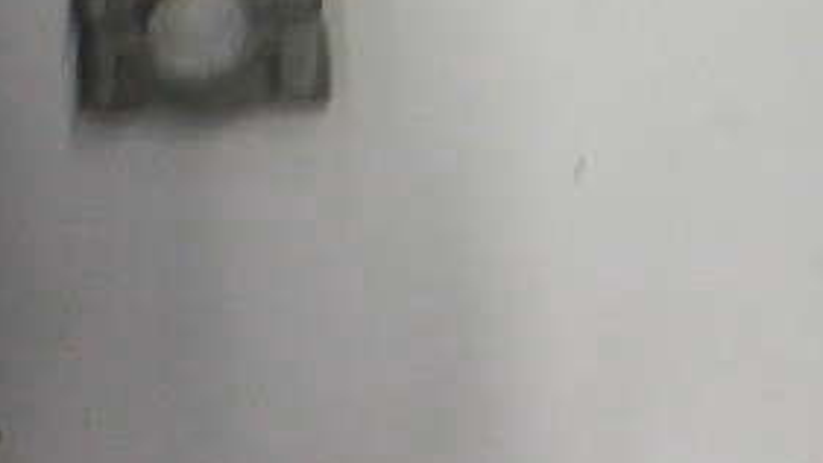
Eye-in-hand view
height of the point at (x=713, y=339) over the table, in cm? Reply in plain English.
Measured up from the table, the point at (x=713, y=339) is at 0.0 centimeters.

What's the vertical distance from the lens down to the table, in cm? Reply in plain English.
The lens's height over the table is 28.8 centimeters.

